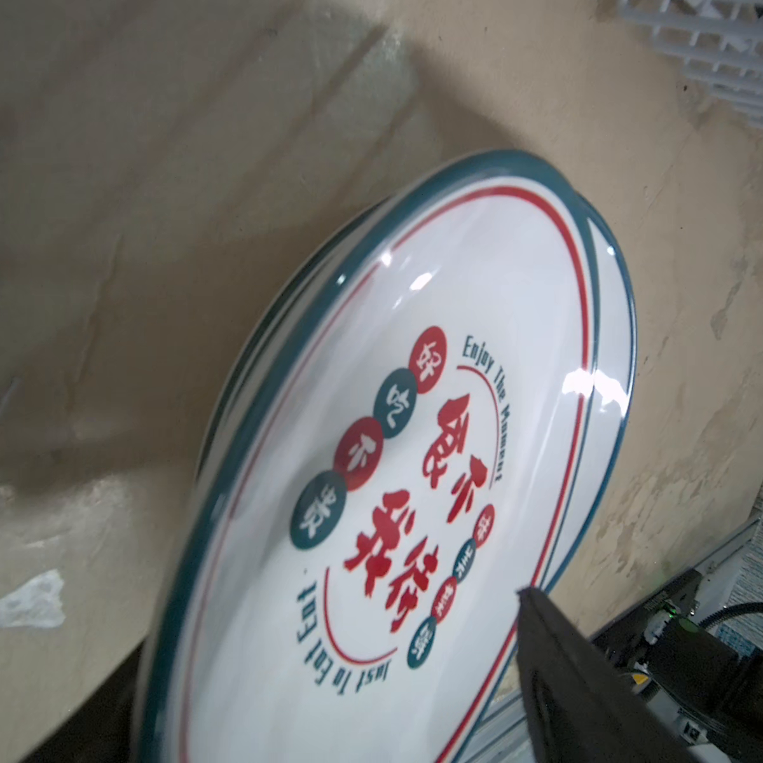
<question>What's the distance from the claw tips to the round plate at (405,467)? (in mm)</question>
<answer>53mm</answer>
